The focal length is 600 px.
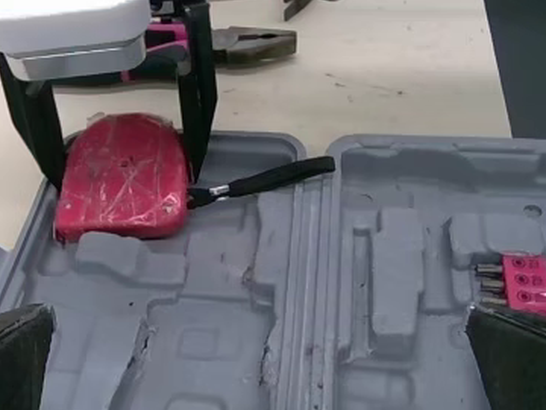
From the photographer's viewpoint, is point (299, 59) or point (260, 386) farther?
point (299, 59)

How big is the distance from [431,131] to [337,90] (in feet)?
0.189

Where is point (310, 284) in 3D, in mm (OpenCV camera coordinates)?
(14, 31, 229)

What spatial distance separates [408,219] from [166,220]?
0.101 m

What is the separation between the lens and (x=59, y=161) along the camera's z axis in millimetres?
262

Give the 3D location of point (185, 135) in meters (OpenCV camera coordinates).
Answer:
(-0.038, -0.030, 0.261)

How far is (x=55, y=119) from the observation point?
25.5 cm

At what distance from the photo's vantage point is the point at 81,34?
158 millimetres

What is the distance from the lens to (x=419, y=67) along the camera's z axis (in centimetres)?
35.4

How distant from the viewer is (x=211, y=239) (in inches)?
10.27

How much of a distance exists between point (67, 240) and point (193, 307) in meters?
0.065

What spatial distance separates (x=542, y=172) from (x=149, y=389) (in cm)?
19.0

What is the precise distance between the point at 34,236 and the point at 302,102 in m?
0.162

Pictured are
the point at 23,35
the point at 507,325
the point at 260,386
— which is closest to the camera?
the point at 507,325

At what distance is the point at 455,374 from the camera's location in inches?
8.57

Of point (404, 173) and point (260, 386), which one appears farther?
point (404, 173)

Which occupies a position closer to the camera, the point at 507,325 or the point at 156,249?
the point at 507,325

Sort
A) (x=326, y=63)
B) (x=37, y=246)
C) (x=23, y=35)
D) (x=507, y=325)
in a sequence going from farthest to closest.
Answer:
(x=326, y=63) > (x=37, y=246) > (x=23, y=35) > (x=507, y=325)

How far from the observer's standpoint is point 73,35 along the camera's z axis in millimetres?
158

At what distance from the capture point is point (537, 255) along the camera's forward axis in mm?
236

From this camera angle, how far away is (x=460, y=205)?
0.890 feet

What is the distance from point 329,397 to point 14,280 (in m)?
0.133

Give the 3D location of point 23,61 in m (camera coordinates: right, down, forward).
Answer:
(-0.070, -0.040, 0.165)
